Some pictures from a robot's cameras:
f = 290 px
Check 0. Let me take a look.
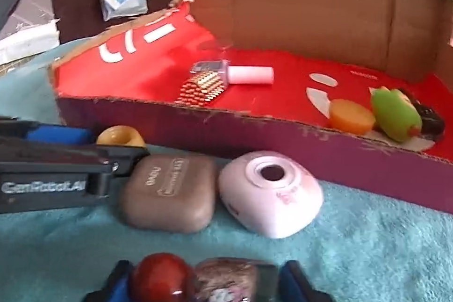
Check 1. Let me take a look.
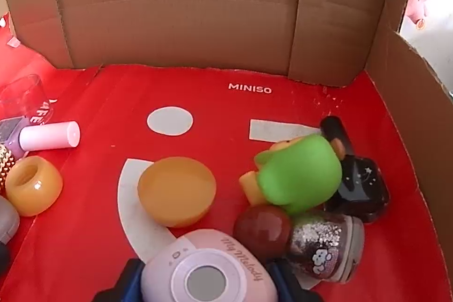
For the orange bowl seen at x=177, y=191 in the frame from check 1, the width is 3.8 cm.
